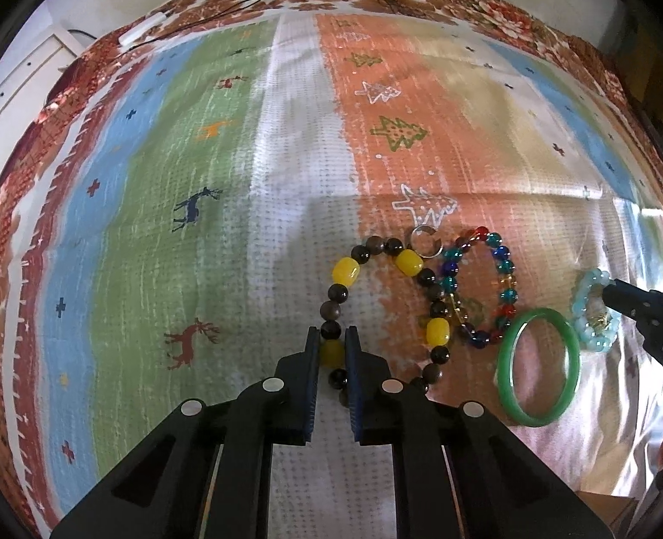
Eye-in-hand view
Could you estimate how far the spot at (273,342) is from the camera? about 12.1 cm
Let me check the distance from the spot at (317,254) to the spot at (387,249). about 3.7 cm
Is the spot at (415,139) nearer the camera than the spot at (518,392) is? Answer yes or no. no
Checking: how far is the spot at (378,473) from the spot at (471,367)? about 7.2 cm
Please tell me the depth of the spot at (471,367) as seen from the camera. about 11.8 cm
